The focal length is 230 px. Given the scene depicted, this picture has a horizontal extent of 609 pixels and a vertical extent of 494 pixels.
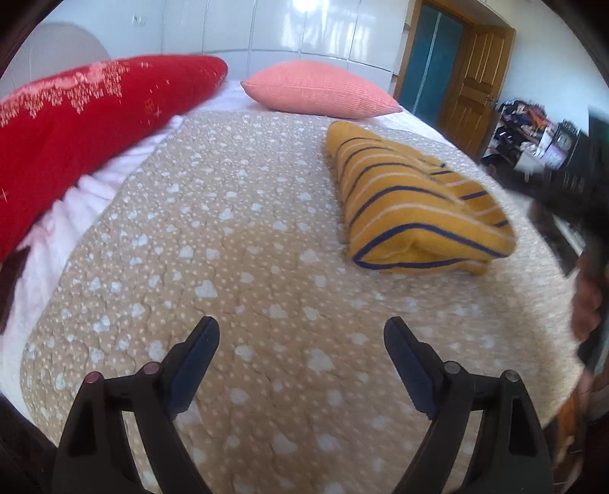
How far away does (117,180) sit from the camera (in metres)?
0.259

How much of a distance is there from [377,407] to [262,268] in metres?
0.139

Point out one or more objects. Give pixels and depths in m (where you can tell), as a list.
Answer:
- wooden door (479, 83)
- pink pillow (319, 91): 0.470 m
- beige quilt (236, 243): 0.209 m
- red pillow (76, 125)

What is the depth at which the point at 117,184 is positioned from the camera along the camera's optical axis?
0.251 metres

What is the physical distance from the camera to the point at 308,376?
0.138 metres

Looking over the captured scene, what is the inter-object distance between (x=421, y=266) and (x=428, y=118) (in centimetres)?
337.5

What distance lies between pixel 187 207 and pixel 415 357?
9.82 inches

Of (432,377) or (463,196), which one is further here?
(463,196)

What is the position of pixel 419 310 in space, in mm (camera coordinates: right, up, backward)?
(102, -47, -181)

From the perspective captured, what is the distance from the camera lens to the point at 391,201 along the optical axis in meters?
0.172

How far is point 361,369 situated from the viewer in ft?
0.472

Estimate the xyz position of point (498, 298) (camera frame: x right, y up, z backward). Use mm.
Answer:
(232, -51, -200)

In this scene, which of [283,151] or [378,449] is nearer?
[378,449]

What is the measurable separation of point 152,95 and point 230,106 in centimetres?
30.5

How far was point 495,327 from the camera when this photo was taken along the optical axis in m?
0.173

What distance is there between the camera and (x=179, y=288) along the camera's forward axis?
16.8 centimetres

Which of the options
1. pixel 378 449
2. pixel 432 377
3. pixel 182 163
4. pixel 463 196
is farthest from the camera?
pixel 182 163

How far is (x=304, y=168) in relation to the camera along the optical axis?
32.2 cm
